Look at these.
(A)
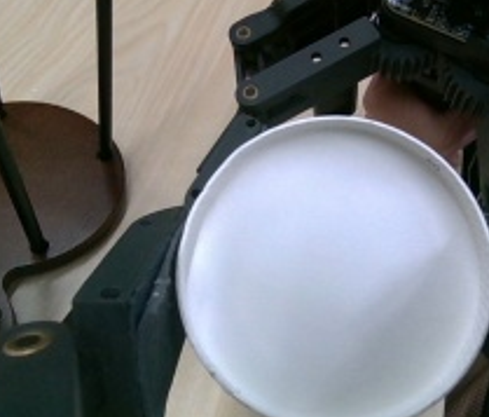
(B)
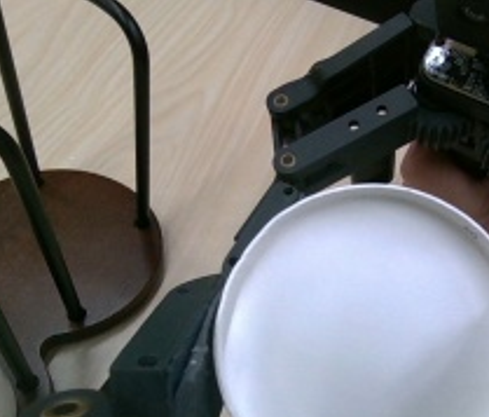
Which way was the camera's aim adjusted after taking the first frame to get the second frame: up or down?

Up

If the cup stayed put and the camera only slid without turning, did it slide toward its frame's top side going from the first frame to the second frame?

Yes

